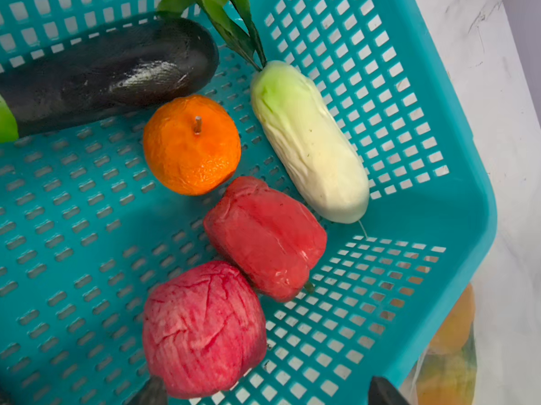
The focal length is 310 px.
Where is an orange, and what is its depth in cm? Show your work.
Location: (190, 131)
Edge pixels: (148, 167), (234, 124)
Apparent size = √((234 - 148)² + (167 - 124)²) = 96 px
Physical size ≈ 5.7 cm
Depth = focal length · physical size / apparent size = 310 · 5.7 / 96 = 18.4 cm
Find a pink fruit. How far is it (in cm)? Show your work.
Location: (205, 334)
Edge pixels: (145, 352), (261, 309)
Apparent size = √((261 - 145)² + (352 - 309)²) = 124 px
Physical size ≈ 6.3 cm
Depth = focal length · physical size / apparent size = 310 · 6.3 / 124 = 15.8 cm
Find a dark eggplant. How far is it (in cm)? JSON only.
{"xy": [136, 67], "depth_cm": 17.3}
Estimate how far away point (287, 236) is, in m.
0.18
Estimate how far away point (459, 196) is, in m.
0.22
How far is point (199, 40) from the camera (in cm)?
19.1
